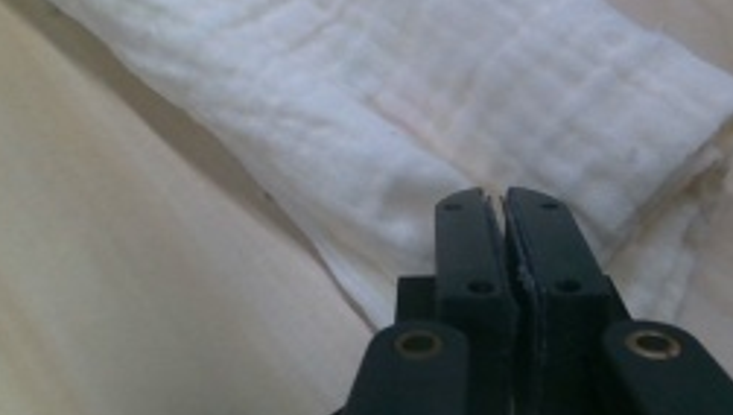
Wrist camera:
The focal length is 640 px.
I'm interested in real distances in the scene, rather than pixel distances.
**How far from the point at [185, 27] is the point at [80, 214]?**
approx. 4.7 cm

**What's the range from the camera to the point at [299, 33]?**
approx. 14.8 cm

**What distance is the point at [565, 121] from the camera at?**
approx. 11.0 cm

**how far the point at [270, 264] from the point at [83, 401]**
approx. 4.0 cm

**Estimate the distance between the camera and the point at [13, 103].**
approx. 15.7 cm

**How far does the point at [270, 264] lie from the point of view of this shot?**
approx. 12.6 cm

